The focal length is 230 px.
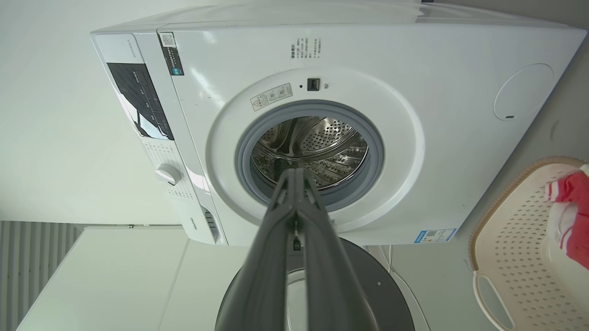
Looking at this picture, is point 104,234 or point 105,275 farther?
point 104,234

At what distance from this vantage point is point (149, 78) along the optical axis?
15.35 inches

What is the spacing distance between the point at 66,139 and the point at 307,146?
1224 mm

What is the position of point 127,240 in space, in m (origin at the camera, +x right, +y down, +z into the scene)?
(-1.062, 0.505, 1.449)

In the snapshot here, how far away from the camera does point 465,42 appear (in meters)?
0.35

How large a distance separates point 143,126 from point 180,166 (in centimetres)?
11.2

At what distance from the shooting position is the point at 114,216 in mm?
1530

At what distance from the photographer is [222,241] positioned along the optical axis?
2.279 feet

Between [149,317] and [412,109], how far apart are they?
1388mm

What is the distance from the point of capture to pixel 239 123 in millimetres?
458

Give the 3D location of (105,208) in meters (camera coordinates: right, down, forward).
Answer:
(-1.234, 0.300, 1.476)

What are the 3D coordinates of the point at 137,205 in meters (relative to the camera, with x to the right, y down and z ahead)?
(-0.996, 0.278, 1.454)

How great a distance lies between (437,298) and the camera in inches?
32.45

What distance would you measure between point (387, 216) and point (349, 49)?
45.4 centimetres

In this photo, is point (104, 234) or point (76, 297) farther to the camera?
point (104, 234)

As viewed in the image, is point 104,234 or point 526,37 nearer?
point 526,37

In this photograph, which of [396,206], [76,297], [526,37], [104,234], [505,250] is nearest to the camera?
[526,37]

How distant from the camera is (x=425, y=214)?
618mm

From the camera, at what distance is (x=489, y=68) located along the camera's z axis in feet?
1.22

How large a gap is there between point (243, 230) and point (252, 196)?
12.6 centimetres

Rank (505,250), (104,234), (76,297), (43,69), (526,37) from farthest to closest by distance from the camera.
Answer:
(104,234), (76,297), (43,69), (505,250), (526,37)

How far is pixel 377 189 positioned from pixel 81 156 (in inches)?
59.33

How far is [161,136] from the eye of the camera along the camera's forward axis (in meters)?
0.47
